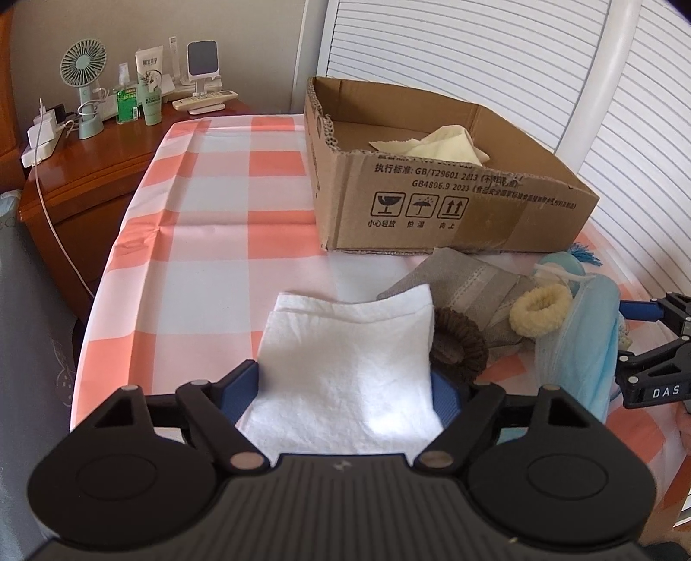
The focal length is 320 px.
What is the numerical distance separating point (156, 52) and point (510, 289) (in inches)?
25.18

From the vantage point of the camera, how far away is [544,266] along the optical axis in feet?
0.677

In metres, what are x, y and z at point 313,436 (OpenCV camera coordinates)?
(-0.013, 0.066, 0.135)

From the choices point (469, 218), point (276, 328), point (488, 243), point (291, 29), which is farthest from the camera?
point (291, 29)

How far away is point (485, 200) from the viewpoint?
0.679ft

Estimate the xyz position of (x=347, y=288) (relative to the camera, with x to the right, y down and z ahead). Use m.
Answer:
(0.004, -0.001, 0.209)

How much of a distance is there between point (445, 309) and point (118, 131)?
642 mm

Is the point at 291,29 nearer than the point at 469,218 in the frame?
No

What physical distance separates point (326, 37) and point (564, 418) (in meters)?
1.053

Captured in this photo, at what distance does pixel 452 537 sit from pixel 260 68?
1.039m

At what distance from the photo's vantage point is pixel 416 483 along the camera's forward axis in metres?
0.052

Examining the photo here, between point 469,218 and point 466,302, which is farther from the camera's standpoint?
point 469,218

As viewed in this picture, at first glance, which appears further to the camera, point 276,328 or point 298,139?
point 298,139

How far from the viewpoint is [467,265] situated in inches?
8.26

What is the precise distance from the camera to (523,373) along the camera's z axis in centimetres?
18.1

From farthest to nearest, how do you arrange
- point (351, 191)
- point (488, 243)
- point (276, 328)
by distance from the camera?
1. point (488, 243)
2. point (351, 191)
3. point (276, 328)

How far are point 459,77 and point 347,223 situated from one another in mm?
568

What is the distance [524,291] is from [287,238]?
0.175 m

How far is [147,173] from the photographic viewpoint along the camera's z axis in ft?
0.907

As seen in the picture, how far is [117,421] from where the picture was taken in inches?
2.81

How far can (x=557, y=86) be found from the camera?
0.381m

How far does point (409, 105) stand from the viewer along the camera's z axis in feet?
1.228

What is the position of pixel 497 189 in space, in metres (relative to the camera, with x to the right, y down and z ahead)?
(0.110, -0.071, 0.200)
